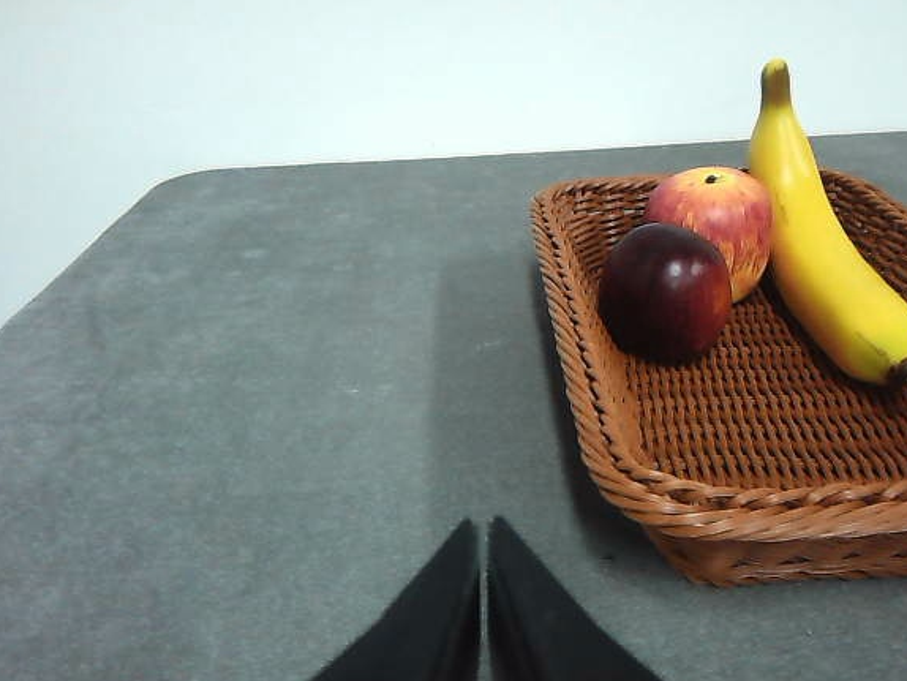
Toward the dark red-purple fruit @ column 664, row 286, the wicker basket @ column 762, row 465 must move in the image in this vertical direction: up.
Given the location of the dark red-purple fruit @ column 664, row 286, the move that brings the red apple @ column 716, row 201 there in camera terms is 4 cm to the left, 5 cm down and 4 cm back.
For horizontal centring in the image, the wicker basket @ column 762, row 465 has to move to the left.
